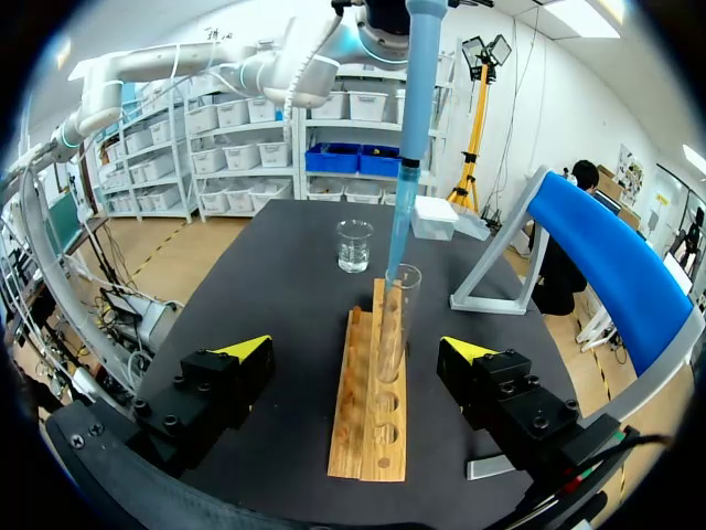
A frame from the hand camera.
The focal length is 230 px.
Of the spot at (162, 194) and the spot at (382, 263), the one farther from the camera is the spot at (162, 194).
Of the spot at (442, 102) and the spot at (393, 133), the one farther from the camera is the spot at (393, 133).
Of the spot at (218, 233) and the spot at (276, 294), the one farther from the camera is the spot at (218, 233).
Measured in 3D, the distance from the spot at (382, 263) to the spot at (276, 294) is 22 cm.
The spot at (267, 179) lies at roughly 213 cm from the camera.
